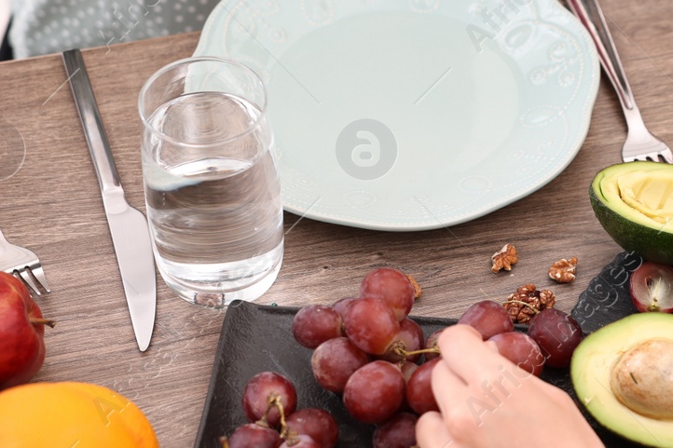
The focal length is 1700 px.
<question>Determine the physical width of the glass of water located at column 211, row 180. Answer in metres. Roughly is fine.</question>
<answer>0.07 metres.</answer>
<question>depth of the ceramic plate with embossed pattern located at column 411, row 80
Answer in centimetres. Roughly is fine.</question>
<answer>96 centimetres.</answer>
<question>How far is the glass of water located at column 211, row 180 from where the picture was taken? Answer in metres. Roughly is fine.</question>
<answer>0.82 metres.</answer>
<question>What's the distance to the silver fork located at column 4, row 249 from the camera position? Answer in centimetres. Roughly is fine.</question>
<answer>86 centimetres.</answer>
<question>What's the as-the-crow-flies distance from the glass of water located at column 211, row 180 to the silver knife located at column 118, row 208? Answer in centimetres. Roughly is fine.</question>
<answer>9 centimetres.</answer>
